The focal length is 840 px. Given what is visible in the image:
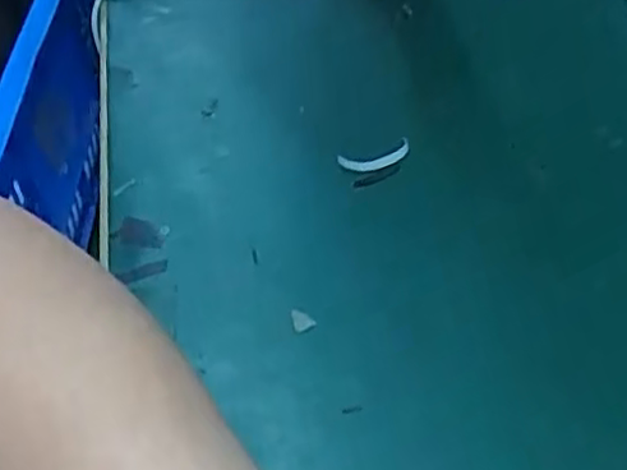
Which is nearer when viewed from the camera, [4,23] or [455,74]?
[455,74]

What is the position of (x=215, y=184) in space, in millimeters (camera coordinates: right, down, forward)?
(-45, -23, 385)

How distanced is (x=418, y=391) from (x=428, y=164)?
4.86 inches

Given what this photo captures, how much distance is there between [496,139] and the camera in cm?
40.5

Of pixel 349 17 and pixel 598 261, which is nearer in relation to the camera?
pixel 598 261

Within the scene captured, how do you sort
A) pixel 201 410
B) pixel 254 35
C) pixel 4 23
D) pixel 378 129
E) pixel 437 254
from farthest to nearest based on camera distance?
pixel 4 23
pixel 254 35
pixel 378 129
pixel 437 254
pixel 201 410

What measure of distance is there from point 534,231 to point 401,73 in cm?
11.5

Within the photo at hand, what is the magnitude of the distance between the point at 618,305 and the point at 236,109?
205mm

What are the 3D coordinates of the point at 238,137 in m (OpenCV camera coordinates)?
(-0.037, -0.048, 0.409)

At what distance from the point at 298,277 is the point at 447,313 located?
6.3 cm

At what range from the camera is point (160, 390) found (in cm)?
23.9

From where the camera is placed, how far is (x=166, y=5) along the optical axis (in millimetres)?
483

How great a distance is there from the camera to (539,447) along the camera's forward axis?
0.968 feet

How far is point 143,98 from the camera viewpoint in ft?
1.40

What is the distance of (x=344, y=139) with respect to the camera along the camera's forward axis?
1.327 feet

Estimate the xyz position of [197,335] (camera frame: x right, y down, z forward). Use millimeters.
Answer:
(-46, 39, 328)

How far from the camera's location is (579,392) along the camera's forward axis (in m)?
0.31

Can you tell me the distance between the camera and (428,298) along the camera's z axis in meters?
0.34

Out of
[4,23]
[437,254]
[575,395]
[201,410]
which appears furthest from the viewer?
[4,23]

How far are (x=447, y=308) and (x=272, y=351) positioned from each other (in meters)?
0.07

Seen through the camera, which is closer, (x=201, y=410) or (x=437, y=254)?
(x=201, y=410)

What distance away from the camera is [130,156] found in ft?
1.30
